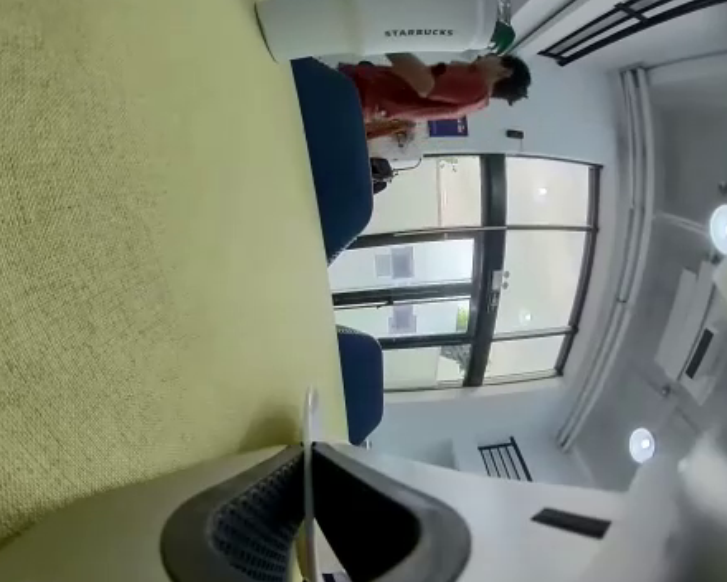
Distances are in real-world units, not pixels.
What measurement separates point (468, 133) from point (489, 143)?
0.948 ft

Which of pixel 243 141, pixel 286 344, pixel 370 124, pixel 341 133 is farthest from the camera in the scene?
pixel 370 124

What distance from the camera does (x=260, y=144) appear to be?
0.160 m

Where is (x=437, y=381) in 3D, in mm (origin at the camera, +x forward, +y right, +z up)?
(4171, 1308, -1511)

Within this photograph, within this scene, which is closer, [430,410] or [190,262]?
[190,262]

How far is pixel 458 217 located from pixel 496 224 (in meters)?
0.543

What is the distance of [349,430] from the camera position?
22.39 inches

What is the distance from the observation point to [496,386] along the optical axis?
4.173m

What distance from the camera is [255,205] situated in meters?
0.148

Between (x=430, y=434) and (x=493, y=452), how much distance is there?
4.629ft

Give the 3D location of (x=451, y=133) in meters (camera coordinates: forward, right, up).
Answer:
(2.668, 1.056, 1.781)

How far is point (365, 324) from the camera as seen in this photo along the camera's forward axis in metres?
3.773

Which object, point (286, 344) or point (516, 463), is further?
point (516, 463)

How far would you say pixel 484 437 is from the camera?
426.9 centimetres

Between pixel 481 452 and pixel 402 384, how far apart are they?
7.316ft

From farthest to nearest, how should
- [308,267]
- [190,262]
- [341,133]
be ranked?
1. [341,133]
2. [308,267]
3. [190,262]

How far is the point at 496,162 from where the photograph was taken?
3043mm

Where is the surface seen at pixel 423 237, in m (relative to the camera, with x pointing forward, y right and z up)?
(3.377, 0.806, 0.712)

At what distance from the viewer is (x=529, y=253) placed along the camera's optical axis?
3.509 metres

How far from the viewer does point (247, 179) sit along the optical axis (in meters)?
0.139

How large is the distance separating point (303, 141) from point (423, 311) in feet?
11.800

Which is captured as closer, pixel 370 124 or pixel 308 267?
pixel 308 267

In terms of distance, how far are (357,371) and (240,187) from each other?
48.4 centimetres
